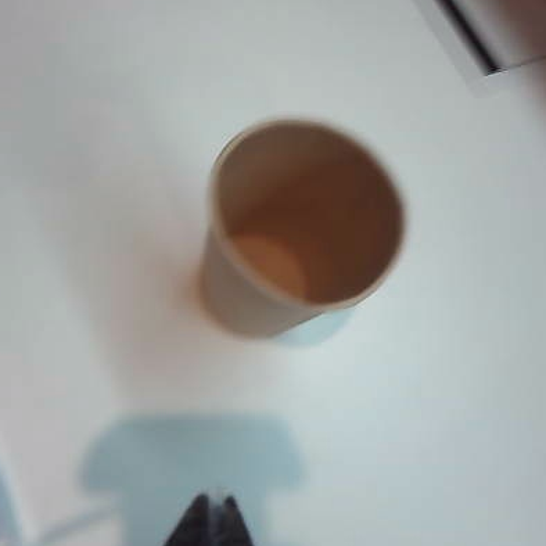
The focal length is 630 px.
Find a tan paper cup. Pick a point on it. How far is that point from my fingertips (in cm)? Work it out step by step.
Where the fingertips would meet: at (215, 497), depth ≈ 9.6 cm
Tan paper cup: at (301, 227), depth ≈ 29.8 cm
Forward = object depth - fingertip depth = 29.8 - 9.6 = 20.2 cm
Right of the fingertips ≈ 2.2 cm
Down from the fingertips ≈ -4.8 cm
Total distance = √(forward² + right² + down²) = √(20.2² + 2.2² + (-4.8)²) = 20.9 cm
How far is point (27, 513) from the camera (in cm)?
24.3
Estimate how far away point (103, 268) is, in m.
0.288
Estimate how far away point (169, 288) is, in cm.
29.3
